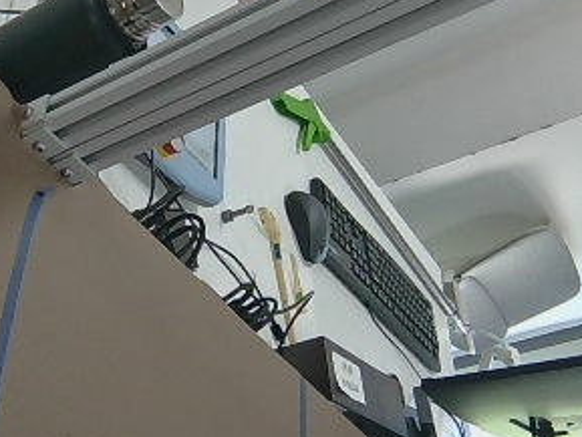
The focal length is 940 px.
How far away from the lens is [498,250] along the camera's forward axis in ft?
8.730

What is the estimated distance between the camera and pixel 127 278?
2.373 feet

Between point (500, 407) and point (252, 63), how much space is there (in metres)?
0.791

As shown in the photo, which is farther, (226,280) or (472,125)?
(472,125)

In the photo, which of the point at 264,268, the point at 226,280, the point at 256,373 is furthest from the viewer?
the point at 264,268

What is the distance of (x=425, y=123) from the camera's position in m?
2.652

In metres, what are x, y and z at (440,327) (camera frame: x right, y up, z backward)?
(0.276, -0.204, -1.823)

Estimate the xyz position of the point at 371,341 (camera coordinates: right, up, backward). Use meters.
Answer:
(0.121, -0.189, -1.475)

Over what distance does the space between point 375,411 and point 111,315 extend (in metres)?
0.592

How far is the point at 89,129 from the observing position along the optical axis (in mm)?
640

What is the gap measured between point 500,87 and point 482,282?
54.6cm

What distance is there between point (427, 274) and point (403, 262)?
8.7 cm

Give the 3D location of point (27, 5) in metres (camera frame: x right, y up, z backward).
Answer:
(-0.260, 0.212, -0.902)

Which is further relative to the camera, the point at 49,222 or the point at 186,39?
the point at 49,222

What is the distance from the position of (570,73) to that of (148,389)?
203.9 cm

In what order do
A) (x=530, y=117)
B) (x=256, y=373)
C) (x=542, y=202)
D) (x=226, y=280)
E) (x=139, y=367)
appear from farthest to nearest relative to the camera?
(x=542, y=202)
(x=530, y=117)
(x=226, y=280)
(x=256, y=373)
(x=139, y=367)

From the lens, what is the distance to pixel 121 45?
0.673 m

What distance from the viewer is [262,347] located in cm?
90.0

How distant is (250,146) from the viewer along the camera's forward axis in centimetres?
129.5

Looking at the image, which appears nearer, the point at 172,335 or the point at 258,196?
the point at 172,335

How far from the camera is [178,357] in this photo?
0.756 m

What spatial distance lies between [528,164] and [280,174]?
4.469ft

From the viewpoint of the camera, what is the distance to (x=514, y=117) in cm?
252.2
